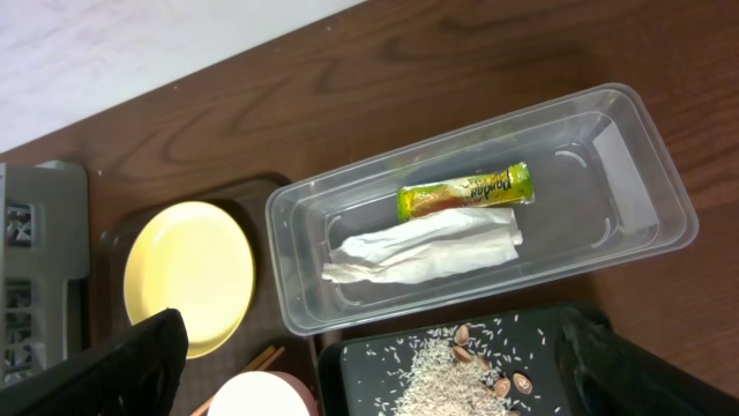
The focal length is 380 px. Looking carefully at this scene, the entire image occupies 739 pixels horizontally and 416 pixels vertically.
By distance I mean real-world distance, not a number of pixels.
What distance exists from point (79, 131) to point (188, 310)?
0.349 meters

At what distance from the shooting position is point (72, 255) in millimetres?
501

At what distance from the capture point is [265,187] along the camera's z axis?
1.514 feet

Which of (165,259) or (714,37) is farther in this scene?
(165,259)

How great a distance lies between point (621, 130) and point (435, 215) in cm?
16.8

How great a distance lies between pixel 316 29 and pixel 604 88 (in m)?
0.345

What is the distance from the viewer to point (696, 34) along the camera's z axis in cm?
36.2

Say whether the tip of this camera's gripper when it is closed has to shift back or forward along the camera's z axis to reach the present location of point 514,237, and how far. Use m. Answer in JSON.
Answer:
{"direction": "forward", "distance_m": 0.250}

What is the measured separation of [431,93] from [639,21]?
21.9 cm

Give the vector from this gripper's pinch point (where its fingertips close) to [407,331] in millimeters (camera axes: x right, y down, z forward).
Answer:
(42, 94, 293)

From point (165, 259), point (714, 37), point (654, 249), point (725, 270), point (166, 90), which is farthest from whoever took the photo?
point (166, 90)

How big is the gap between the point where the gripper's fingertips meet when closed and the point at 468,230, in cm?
28.2

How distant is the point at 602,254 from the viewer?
1.127ft

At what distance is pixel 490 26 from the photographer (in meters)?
0.421

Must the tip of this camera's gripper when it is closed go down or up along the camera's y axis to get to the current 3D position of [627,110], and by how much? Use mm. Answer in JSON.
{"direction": "up", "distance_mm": 109}

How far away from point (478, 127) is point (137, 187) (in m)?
0.461

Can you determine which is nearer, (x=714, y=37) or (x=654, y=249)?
(x=654, y=249)

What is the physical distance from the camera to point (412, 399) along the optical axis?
1.229ft

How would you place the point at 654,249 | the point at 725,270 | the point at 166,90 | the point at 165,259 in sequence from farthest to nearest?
the point at 166,90, the point at 165,259, the point at 725,270, the point at 654,249

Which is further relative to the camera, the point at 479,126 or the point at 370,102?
the point at 370,102

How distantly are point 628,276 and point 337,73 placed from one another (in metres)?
0.380

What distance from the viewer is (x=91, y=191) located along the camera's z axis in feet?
1.785

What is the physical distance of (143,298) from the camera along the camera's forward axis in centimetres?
47.7

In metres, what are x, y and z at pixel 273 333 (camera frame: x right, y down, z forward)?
(-0.107, 0.145, 0.428)

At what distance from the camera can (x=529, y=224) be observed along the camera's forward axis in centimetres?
36.8

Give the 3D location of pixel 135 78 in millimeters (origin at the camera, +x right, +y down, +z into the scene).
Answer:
(-318, -177, 513)

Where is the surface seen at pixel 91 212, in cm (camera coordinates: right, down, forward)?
(-39.7, 0.8, 53.7)
